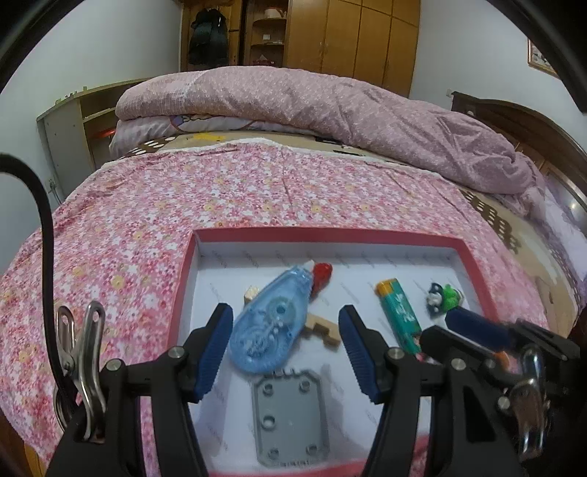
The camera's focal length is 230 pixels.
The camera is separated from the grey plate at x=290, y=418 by 11 cm.
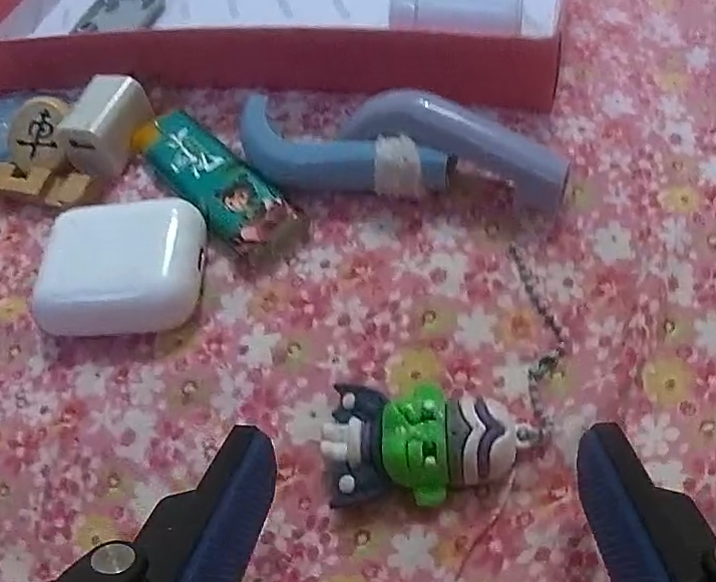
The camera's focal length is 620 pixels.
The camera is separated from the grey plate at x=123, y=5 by 28 cm.
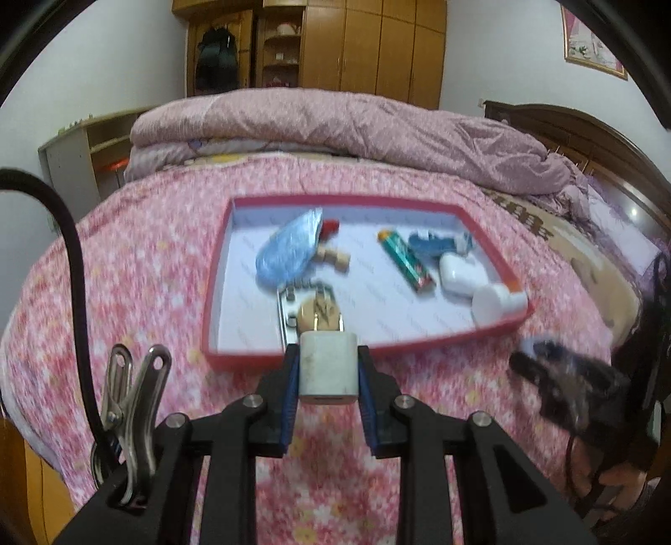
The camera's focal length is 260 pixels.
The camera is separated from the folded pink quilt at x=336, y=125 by 62 cm.
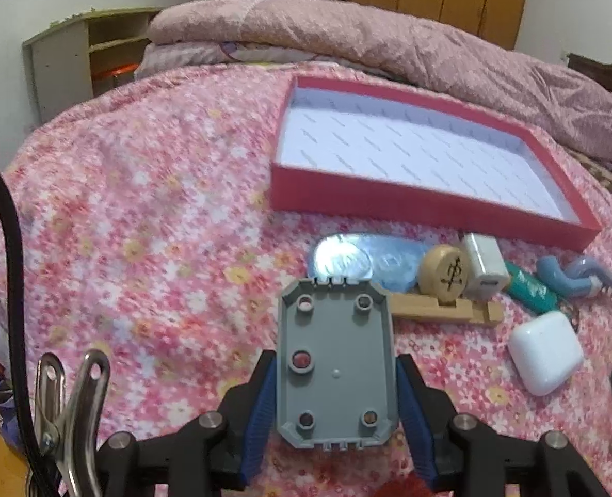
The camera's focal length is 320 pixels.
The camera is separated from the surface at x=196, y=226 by 19 cm.
